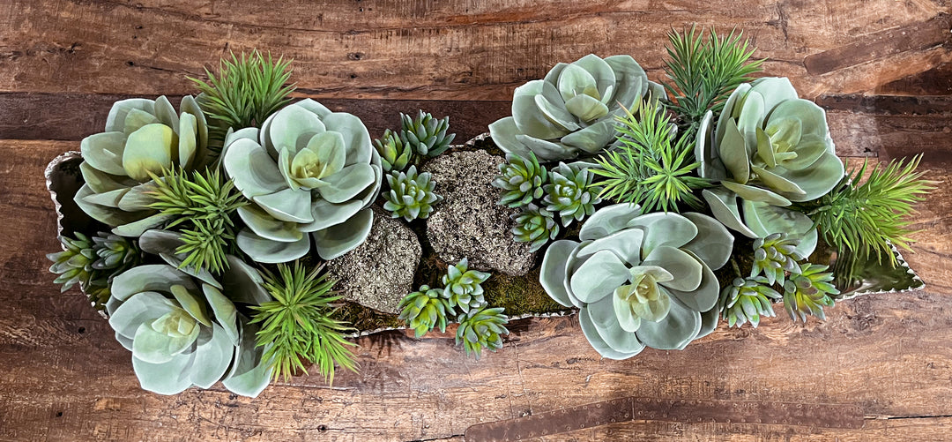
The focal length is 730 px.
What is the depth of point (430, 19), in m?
0.868
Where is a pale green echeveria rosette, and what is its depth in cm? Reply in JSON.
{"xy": [641, 278], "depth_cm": 58.5}
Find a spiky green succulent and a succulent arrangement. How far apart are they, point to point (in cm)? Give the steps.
Spiky green succulent: at (92, 263), depth: about 60.9 cm
Succulent arrangement: at (568, 194), depth: about 60.4 cm
Difference in the image plane: about 39.9 cm
Depth difference = 60.9 - 60.4 = 0.5 cm
Straight-line distance = sqrt(difference in the image plane^2 + depth difference^2) = sqrt(39.9^2 + 0.5^2) = 39.9 cm
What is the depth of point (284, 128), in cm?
59.5
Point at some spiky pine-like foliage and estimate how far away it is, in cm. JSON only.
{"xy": [871, 210], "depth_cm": 58.8}
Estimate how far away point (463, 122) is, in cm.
84.1
